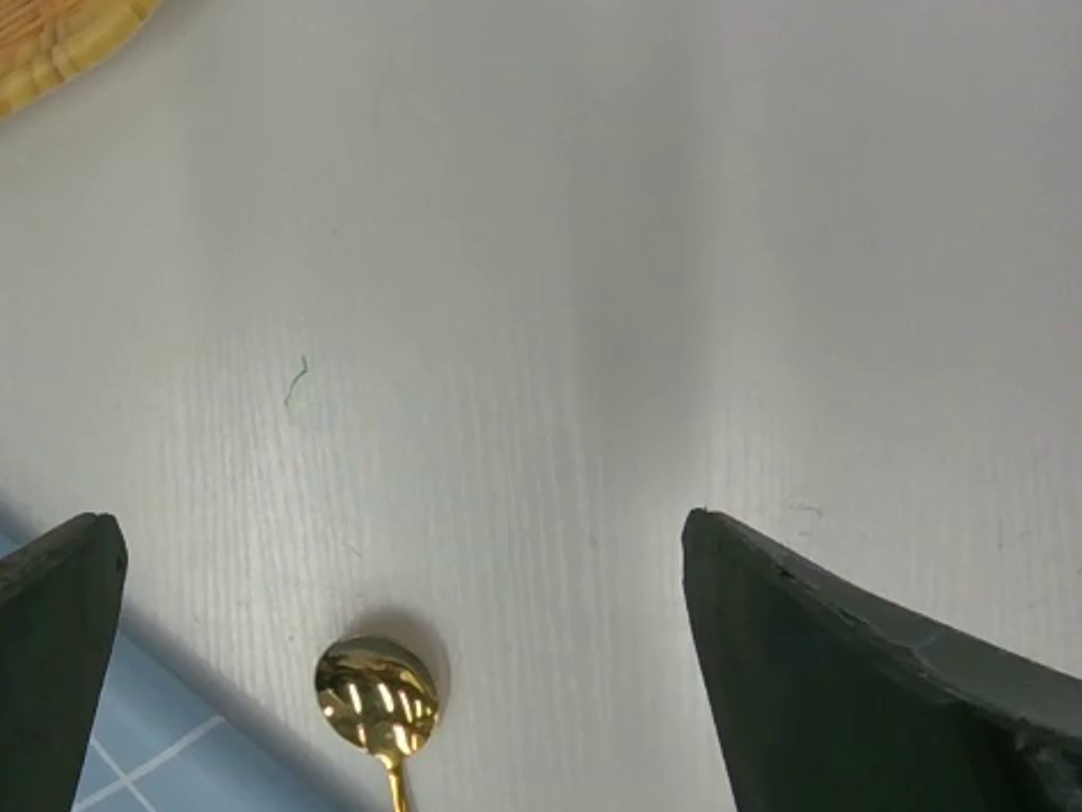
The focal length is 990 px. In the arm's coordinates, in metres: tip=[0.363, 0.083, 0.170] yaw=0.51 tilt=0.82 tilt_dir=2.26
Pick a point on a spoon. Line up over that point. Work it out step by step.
Spoon: at (374, 680)
Spot straight below the gripper: (497, 433)
Gap right in the image ≈ -0.036 m
Gap up in the image ≈ -0.076 m
Image right, in the arm's axes = (cos(yaw), sin(yaw)) = (cos(0.51), sin(0.51)) = (0.873, 0.488)
Image up, in the arm's axes = (-sin(yaw), cos(yaw)) = (-0.488, 0.873)
Move = gap right * image right + gap up * image up = -0.036 * (0.873, 0.488) + (-0.076) * (-0.488, 0.873) = (0.006, -0.084) m
New position = tip + move = (0.363, 0.083) + (0.006, -0.084) = (0.369, -0.001) m
Distance to move = sqrt(0.006^2 + (-0.084)^2) = 0.084 m
Lined up before the move (within 0.02 m)? 0.084 >= 0.02, so no
